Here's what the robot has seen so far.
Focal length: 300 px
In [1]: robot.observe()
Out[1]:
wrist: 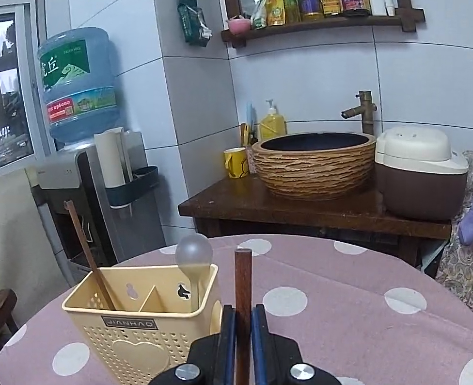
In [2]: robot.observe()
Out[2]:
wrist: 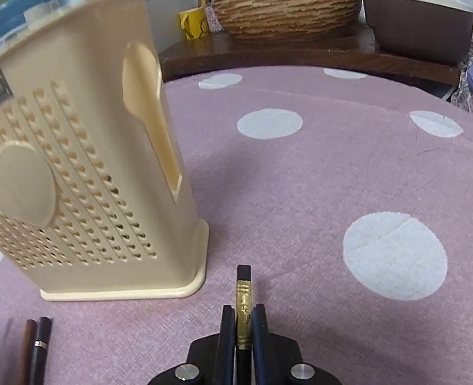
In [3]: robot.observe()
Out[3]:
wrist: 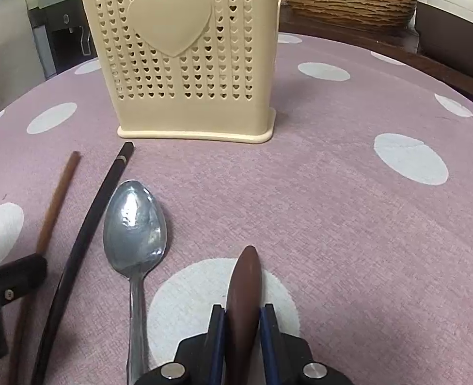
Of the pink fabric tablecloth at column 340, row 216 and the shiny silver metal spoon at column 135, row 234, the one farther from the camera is the pink fabric tablecloth.
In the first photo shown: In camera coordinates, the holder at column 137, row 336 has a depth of 22.3 cm.
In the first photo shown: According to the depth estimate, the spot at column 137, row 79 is 95.0 cm from the camera.
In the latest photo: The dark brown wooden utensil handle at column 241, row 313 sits 11.6 cm from the camera.
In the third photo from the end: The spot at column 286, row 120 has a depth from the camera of 117.3 cm.
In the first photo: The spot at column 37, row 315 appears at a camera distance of 46.3 cm.
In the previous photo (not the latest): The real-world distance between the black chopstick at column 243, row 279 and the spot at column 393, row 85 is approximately 36.9 cm.
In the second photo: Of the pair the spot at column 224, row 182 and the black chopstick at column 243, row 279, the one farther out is the spot at column 224, row 182.
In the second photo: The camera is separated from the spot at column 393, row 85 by 36.1 cm.
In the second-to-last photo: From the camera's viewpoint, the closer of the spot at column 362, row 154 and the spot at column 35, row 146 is the spot at column 35, row 146.
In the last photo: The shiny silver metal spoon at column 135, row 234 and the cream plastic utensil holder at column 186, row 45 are 12.8 cm apart.
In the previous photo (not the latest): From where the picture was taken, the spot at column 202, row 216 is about 21.7 cm away.
